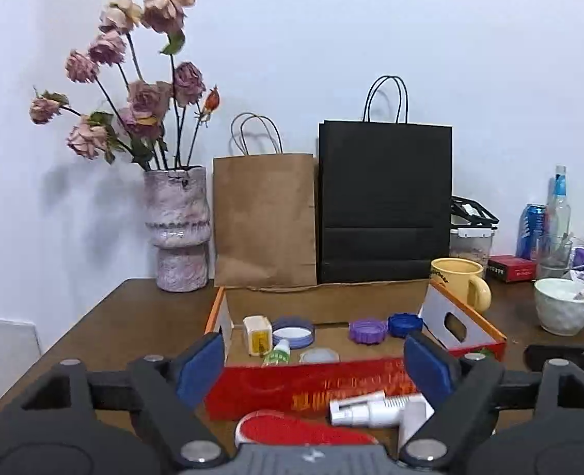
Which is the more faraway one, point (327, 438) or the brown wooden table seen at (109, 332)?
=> brown wooden table seen at (109, 332)
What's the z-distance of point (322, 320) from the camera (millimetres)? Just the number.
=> 590
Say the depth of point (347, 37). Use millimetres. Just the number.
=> 745
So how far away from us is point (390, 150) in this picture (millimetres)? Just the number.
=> 693
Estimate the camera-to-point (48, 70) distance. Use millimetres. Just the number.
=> 752
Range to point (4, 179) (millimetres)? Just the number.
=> 807
